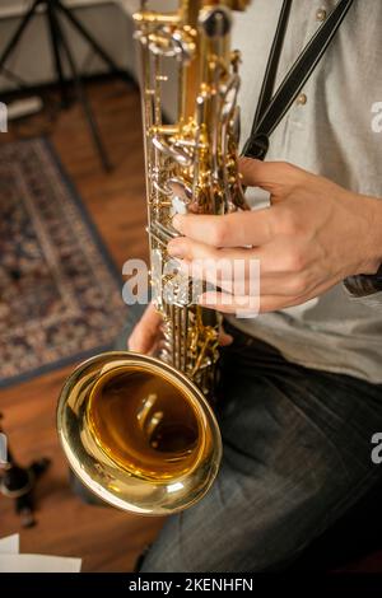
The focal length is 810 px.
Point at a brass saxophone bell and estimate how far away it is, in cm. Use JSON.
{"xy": [139, 433], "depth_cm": 58.4}
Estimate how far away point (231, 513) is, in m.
0.54
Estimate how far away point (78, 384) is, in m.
0.54
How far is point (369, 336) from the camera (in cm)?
53.6
